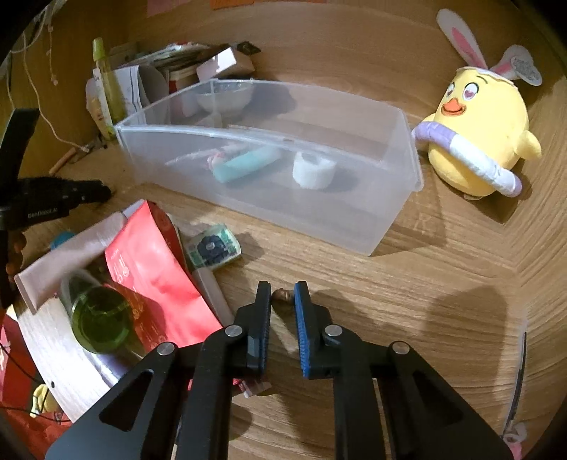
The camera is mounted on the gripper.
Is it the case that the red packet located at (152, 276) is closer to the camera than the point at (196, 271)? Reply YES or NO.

YES

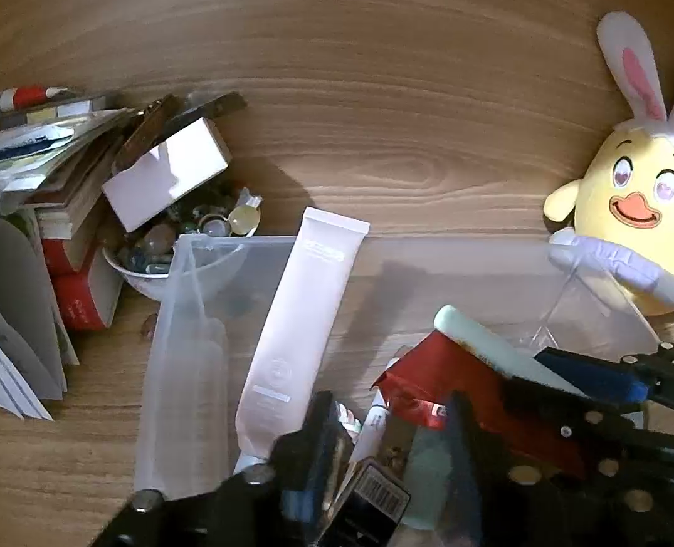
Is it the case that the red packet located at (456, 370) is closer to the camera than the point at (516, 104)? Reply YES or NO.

YES

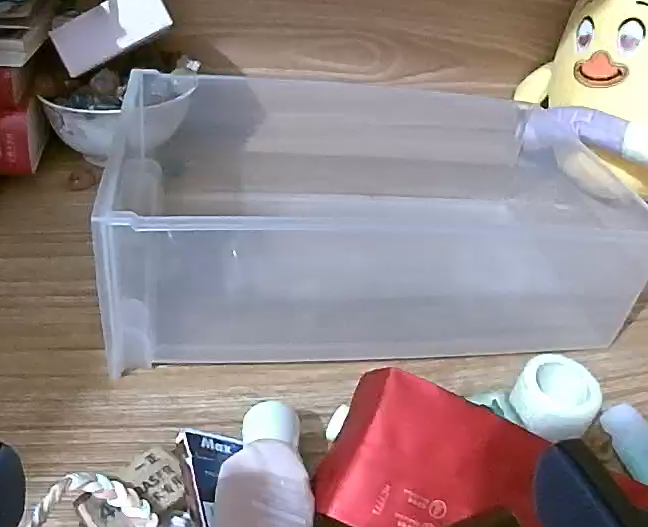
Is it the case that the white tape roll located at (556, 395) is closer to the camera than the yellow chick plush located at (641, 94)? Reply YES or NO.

YES

